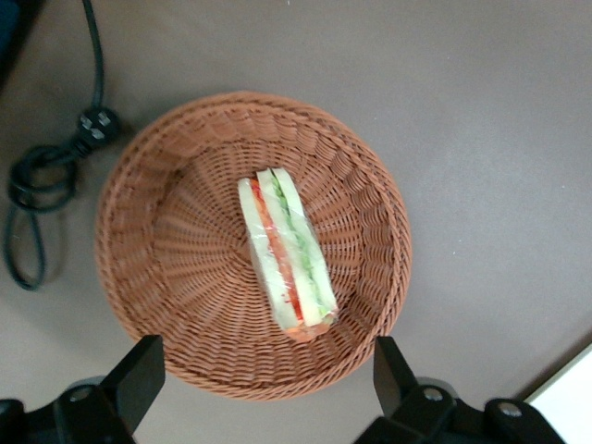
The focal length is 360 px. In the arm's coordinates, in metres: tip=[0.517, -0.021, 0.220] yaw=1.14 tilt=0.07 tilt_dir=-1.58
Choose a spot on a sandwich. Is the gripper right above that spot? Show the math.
Sandwich: at (285, 252)
Spot straight below the gripper: (291, 265)
Offset right in the image ≈ -0.006 m
Offset up in the image ≈ 0.008 m
Image right, in the arm's axes = (cos(yaw), sin(yaw)) = (cos(1.14), sin(1.14)) = (0.418, 0.909)
Image up, in the arm's axes = (-sin(yaw), cos(yaw)) = (-0.909, 0.418)
Move = offset right * image right + offset up * image up = -0.006 * (0.418, 0.909) + 0.008 * (-0.909, 0.418) = (-0.010, -0.002) m
New position = tip + move = (0.517, -0.021) + (-0.010, -0.002) = (0.507, -0.023) m
Distance to move = sqrt((-0.010)^2 + (-0.002)^2) = 0.010 m
Lined up (within 0.02 m)? 0.010 < 0.02, so yes
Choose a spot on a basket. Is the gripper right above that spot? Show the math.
Basket: at (166, 305)
Spot straight below the gripper: (291, 265)
Offset right in the image ≈ -0.142 m
Offset up in the image ≈ -0.073 m
Image right, in the arm's axes = (cos(yaw), sin(yaw)) = (cos(1.14), sin(1.14)) = (0.418, 0.909)
Image up, in the arm's axes = (-sin(yaw), cos(yaw)) = (-0.909, 0.418)
Move = offset right * image right + offset up * image up = -0.142 * (0.418, 0.909) + (-0.073) * (-0.909, 0.418) = (0.007, -0.160) m
New position = tip + move = (0.517, -0.021) + (0.007, -0.160) = (0.524, -0.181) m
Distance to move = sqrt(0.007^2 + (-0.160)^2) = 0.160 m
Lined up (within 0.02 m)? 0.160 >= 0.02, so no
